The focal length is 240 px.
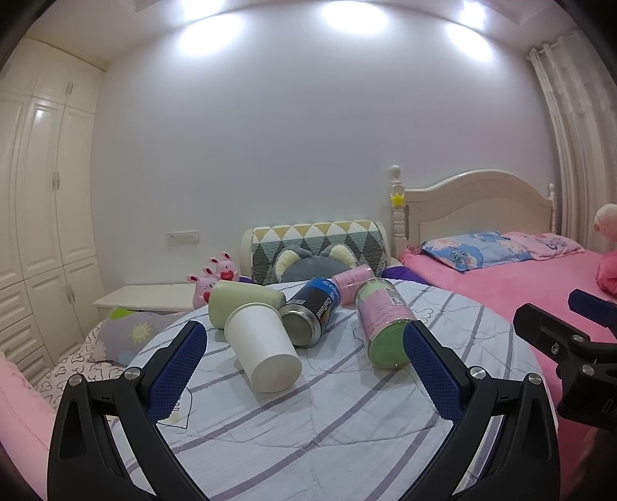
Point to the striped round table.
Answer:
(309, 424)

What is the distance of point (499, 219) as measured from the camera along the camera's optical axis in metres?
1.248

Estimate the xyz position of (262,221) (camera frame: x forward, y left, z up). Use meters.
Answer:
(1.331, 0.227, 0.186)

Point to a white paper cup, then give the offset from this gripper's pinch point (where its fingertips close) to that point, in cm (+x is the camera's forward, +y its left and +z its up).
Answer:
(262, 345), offset (8.2, 3.8, -5.2)

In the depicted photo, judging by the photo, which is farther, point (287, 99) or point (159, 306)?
point (287, 99)

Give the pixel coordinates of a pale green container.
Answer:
(243, 301)

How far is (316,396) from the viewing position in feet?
0.663

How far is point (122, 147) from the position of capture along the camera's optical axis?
1239 millimetres

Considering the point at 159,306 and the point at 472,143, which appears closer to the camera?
the point at 159,306

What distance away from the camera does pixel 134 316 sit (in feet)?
3.122

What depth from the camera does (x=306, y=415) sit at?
17.7 centimetres

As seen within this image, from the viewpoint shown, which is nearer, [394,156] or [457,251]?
[457,251]

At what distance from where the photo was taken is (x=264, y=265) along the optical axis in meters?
1.141

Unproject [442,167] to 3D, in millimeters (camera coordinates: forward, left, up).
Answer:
(1226, -868, 539)

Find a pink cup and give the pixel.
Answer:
(353, 283)

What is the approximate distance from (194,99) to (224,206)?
2.511 ft

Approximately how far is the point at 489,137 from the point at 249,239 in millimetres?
1785

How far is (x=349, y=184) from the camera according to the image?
1.274 metres

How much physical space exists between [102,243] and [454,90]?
9.407 feet

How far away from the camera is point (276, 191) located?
1.296 metres

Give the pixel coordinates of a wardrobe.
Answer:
(42,193)

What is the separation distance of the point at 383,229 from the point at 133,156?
1715 mm
